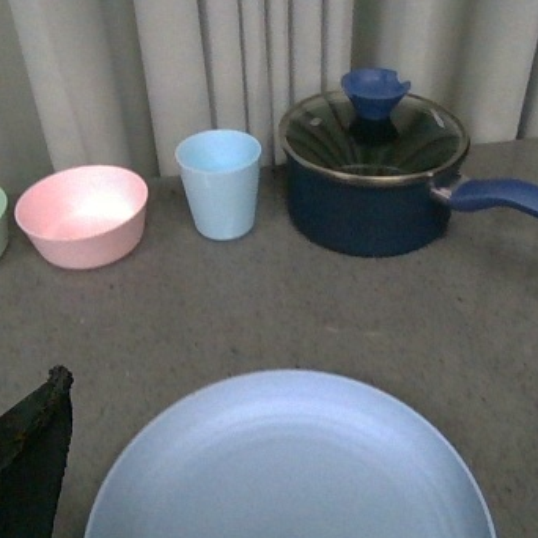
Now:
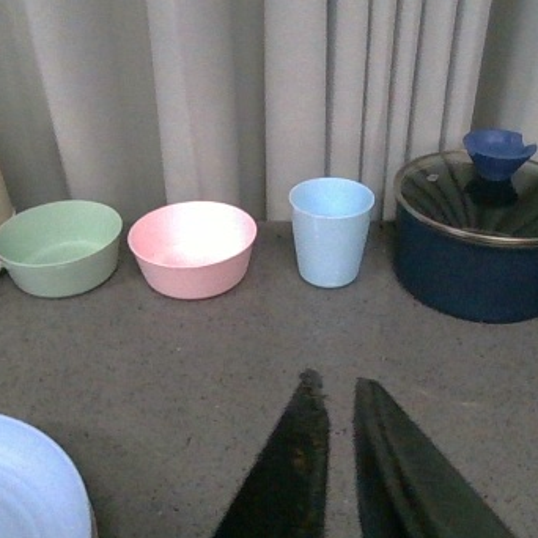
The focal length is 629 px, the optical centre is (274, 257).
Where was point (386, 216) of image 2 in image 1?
[277, 160]
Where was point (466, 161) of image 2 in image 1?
[347, 101]
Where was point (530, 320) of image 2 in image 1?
[419, 249]
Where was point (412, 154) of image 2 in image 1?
[297, 97]
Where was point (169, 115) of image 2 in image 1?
[41, 79]
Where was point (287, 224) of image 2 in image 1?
[178, 180]
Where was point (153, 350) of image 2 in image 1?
[56, 325]
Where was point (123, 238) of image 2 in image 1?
[10, 214]
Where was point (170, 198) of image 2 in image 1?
[56, 165]
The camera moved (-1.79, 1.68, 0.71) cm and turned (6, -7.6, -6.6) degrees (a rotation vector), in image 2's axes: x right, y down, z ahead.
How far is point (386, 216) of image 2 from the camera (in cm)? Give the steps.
In image 1: (277, 160)
Lens distortion: small
Without the rotation = (277, 160) rotated by (-6, 7.6, 6.6) degrees = (368, 232)
Parallax in x = 368 - 386 = -18 px
Pixels from centre = 368 - 274 = 94 px
Depth = (focal length * move right - pixels from centre * move ahead) / parallax = (629 * (-1.79) - 94 * 0.71) / (-18) = (-1125.91 - 66.74) / (-18) = -1192.65 / (-18) = 66.3 cm
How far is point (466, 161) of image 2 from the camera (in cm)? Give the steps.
In image 1: (347, 101)
Lens distortion: small
Without the rotation = (347, 101) rotated by (-6, 7.6, 6.6) degrees = (445, 180)
Parallax in x = 445 - 466 = -21 px
Pixels from centre = 445 - 274 = 171 px
Depth = (focal length * move right - pixels from centre * move ahead) / parallax = (629 * (-1.79) - 171 * 0.71) / (-21) = (-1125.91 - 121.41) / (-21) = -1247.32 / (-21) = 59.4 cm
